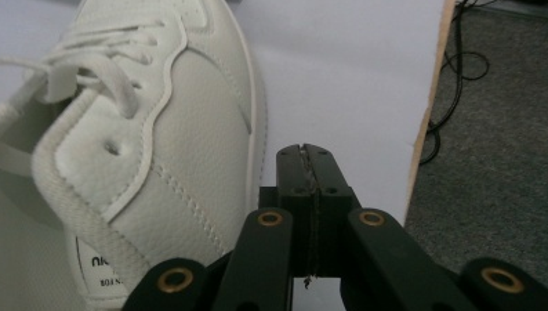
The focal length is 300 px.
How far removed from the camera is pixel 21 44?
23.8 centimetres

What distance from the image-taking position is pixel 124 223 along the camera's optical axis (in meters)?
0.096

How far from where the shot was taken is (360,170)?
176 mm

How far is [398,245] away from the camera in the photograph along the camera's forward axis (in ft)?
0.204

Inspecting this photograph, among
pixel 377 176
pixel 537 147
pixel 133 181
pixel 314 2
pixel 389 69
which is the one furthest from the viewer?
pixel 537 147

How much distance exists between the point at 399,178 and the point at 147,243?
13.8 centimetres

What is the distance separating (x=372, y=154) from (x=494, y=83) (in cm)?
106.4

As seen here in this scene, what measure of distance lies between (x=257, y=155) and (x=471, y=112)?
1016 millimetres

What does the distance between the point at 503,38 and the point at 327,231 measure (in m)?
1.302

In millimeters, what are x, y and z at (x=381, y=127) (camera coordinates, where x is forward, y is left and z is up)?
(184, -66, 17)

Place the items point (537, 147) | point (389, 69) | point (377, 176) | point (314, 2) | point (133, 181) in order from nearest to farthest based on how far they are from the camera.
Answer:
point (133, 181) < point (377, 176) < point (389, 69) < point (314, 2) < point (537, 147)

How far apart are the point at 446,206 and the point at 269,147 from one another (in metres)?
0.854

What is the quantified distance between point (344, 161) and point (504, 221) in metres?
0.910

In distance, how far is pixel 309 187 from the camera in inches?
3.31

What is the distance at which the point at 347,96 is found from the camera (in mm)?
193

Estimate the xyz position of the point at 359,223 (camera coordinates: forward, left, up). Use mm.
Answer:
(70, -20, -16)

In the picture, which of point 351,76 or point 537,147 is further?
point 537,147

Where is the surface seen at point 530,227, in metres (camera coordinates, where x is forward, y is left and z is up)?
(0.822, -0.711, -0.199)

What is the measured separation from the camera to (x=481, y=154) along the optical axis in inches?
35.48

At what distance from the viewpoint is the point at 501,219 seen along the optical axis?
2.745 ft

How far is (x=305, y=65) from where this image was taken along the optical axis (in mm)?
205

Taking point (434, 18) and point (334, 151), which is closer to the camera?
point (334, 151)

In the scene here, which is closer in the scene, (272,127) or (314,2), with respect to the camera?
(272,127)
